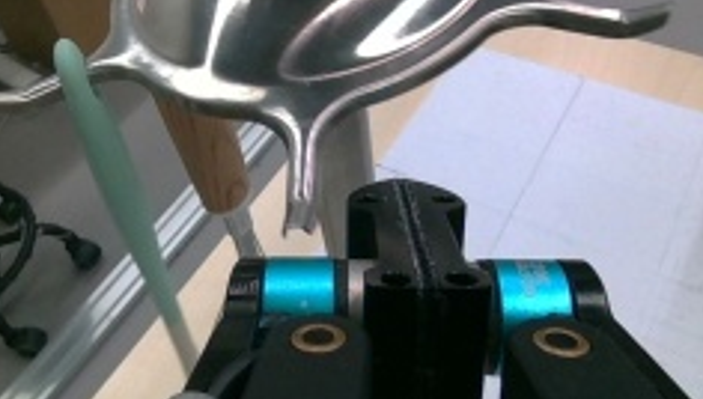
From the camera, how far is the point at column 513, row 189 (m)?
0.578 metres
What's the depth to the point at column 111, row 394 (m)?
0.502 metres
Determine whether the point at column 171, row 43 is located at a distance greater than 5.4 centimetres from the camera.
Yes
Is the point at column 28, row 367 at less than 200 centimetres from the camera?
Yes
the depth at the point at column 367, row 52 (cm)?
11.5 centimetres
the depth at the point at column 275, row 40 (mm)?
118 millimetres
